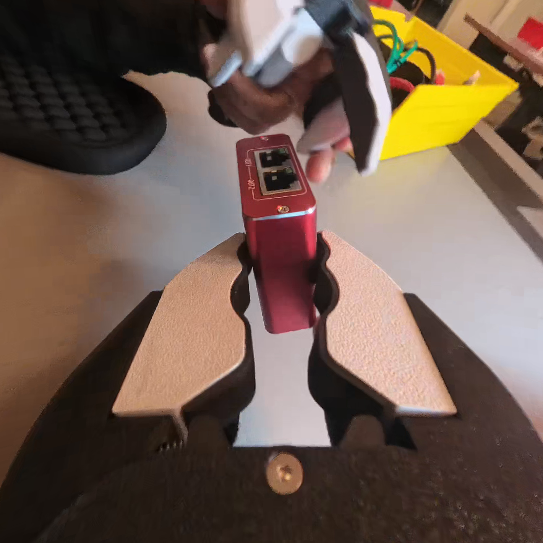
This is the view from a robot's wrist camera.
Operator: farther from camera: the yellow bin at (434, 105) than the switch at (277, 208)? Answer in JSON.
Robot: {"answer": true}
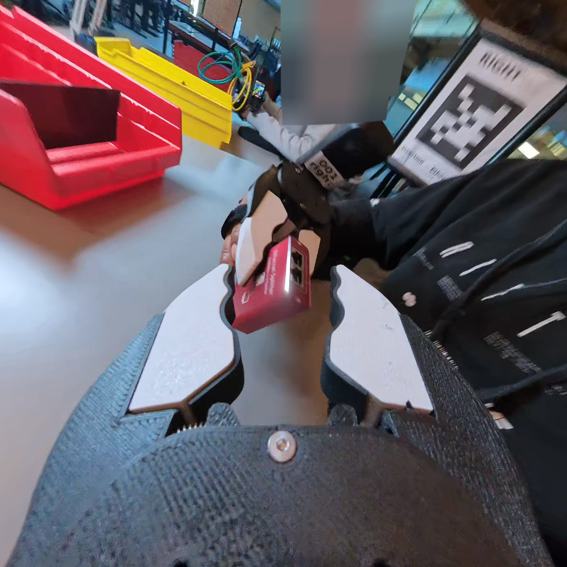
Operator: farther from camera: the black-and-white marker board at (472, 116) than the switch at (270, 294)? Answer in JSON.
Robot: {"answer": true}
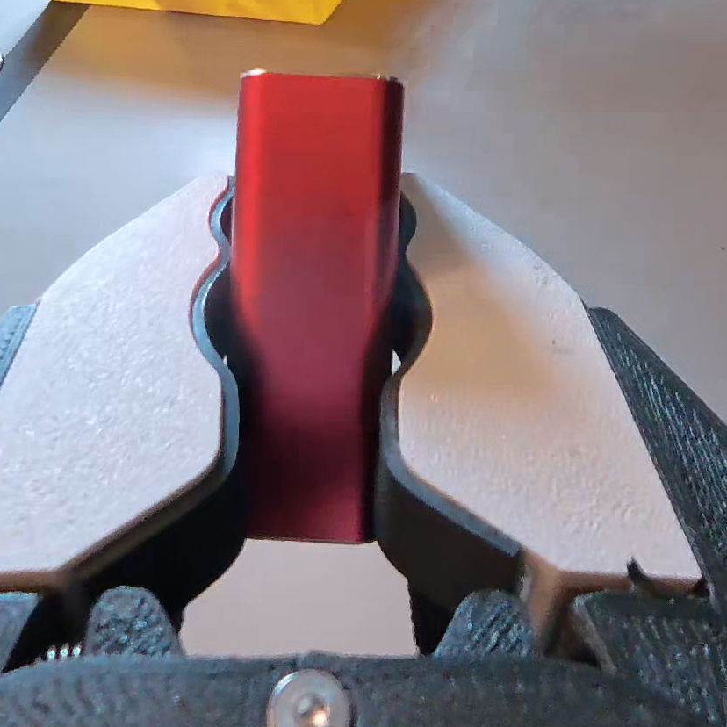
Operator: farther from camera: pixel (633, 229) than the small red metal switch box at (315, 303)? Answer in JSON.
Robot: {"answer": true}
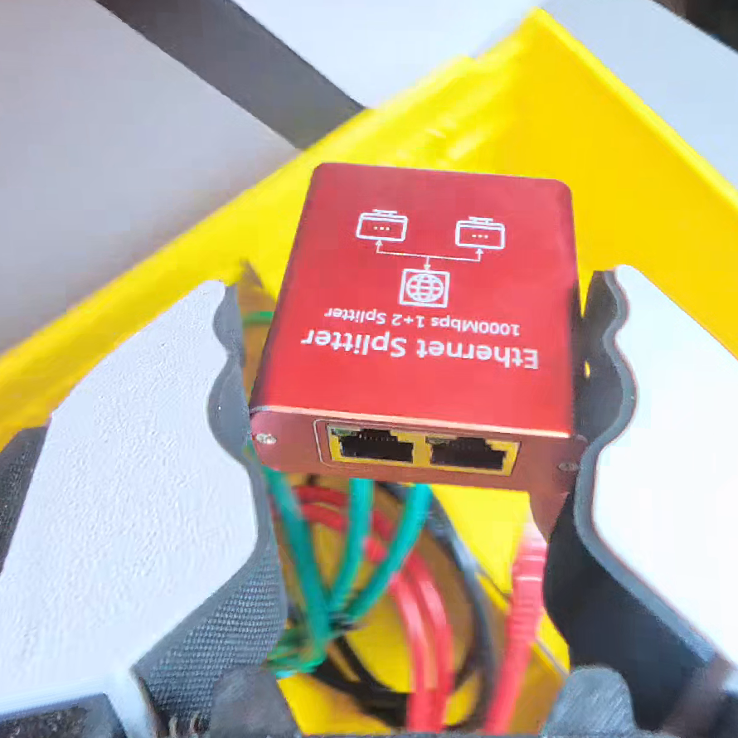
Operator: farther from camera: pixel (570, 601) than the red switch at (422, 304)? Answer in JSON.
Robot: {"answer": false}
